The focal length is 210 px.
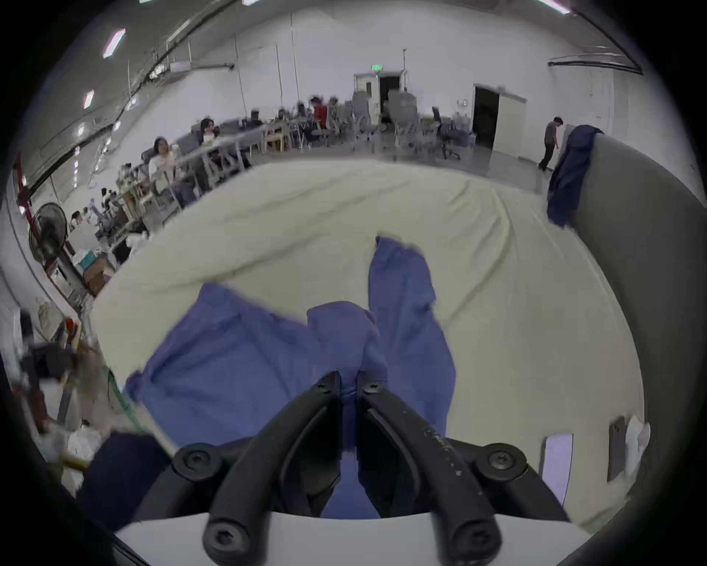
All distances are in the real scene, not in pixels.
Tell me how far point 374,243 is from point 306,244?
6.79 inches

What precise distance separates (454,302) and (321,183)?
740mm

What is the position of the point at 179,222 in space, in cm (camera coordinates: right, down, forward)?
(-82.8, -28.9, 74.1)

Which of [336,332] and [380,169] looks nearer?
[336,332]

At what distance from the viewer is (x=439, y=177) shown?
0.873m

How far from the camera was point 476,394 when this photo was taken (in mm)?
250

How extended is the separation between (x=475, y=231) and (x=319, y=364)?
1.789 ft

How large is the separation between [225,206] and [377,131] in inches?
140.69

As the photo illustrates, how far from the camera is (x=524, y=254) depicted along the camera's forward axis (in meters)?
0.462

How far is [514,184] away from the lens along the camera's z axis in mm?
2497

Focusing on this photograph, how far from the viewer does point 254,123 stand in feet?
11.986

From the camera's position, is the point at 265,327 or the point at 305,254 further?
the point at 305,254

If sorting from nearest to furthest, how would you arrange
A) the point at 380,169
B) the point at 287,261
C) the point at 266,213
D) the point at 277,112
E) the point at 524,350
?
the point at 524,350 → the point at 287,261 → the point at 266,213 → the point at 380,169 → the point at 277,112

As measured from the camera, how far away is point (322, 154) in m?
3.440

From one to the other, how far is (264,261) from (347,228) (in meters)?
0.236

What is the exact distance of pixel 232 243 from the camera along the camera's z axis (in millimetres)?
551

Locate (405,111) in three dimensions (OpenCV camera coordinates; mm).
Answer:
(648, -2138, 1971)

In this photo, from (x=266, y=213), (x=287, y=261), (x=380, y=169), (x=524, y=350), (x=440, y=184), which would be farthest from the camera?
(x=380, y=169)

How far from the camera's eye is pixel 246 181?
101.3 centimetres

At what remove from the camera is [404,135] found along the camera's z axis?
2296 millimetres

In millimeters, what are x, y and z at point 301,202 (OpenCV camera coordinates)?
(-191, -294, 704)

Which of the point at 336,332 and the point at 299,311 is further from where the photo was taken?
the point at 299,311

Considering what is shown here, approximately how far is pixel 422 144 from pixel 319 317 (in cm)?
301.4
